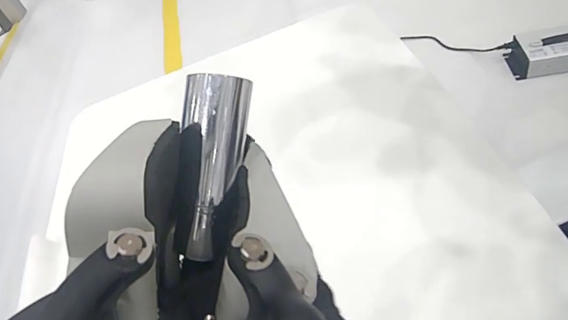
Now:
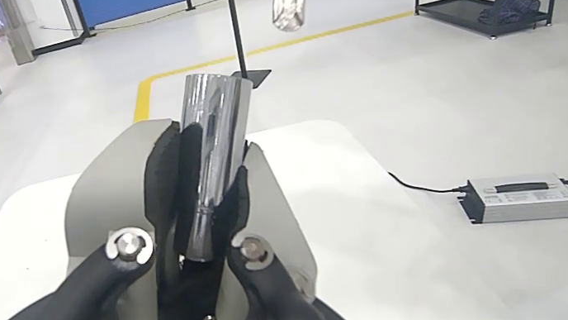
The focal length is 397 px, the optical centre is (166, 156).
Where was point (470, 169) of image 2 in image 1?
[517, 23]
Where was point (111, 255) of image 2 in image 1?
moved
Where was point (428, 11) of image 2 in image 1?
out of view
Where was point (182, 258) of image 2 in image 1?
moved
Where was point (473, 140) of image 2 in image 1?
out of view
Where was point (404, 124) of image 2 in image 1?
out of view
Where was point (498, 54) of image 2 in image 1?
out of view
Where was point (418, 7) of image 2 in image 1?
out of view
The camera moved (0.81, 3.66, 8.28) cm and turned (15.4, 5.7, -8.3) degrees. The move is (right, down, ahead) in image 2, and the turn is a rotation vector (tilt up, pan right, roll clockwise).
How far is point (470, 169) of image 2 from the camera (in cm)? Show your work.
Same point in image 1: (517, 23)
Lens distortion: too large to triangulate
Estimated depth ≈ 139.0 cm
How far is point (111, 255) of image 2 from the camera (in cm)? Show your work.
Same point in image 1: it moved, so can't triangulate
Estimated depth ≈ 8.0 cm
